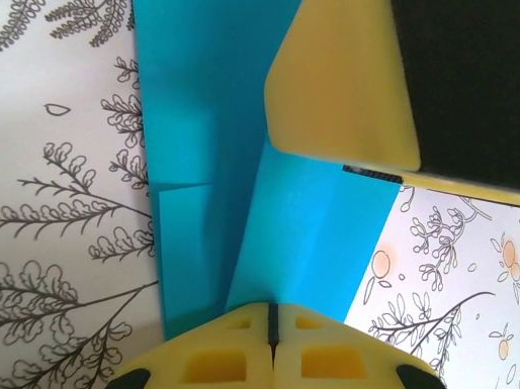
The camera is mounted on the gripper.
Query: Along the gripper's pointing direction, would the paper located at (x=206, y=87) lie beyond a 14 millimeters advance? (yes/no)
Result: Yes.
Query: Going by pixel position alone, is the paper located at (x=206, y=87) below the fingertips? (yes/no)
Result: No.
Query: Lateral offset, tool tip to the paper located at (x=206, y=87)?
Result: Left by 1.6 centimeters.
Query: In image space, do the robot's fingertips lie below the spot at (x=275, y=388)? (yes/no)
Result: No.
